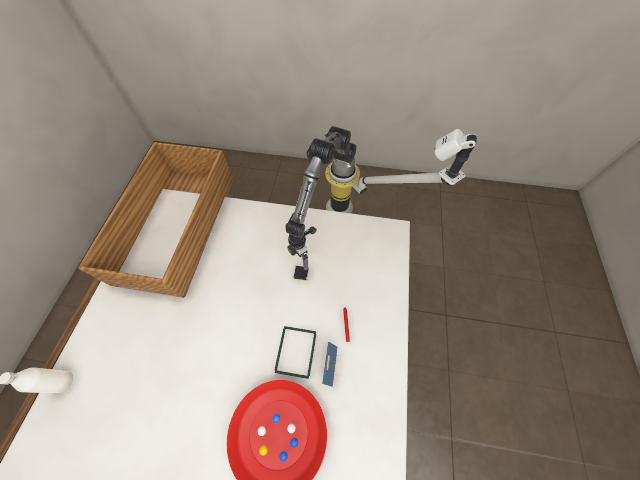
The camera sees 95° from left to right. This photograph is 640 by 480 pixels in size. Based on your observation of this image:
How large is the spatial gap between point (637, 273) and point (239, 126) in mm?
3091

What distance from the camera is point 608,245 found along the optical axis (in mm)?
2161

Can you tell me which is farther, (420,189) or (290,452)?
(420,189)

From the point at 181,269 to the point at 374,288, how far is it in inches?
32.66

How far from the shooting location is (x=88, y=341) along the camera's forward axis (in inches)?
46.84

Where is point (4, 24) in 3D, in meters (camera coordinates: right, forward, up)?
(-1.690, 1.558, 1.154)

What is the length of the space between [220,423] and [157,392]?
0.273 meters

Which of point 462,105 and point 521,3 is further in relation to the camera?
point 462,105

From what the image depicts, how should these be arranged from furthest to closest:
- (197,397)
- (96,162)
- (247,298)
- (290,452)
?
(96,162)
(247,298)
(197,397)
(290,452)

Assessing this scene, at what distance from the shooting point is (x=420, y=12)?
159.2cm

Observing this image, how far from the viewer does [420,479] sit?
1.582 metres

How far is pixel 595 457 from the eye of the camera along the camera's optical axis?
1.626m

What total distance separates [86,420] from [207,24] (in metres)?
2.151

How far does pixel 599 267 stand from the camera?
2174mm

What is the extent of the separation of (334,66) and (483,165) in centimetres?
147.7

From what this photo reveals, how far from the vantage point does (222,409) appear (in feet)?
3.519

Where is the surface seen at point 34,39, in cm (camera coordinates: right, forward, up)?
(-167.5, 170.7, 117.6)

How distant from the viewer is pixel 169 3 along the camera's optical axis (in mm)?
1752

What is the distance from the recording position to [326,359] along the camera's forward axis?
106.4 centimetres

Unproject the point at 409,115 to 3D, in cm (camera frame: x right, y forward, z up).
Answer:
(66.1, 215.0, 92.0)

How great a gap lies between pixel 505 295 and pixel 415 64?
1.682m

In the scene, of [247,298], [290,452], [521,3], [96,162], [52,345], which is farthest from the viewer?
[96,162]
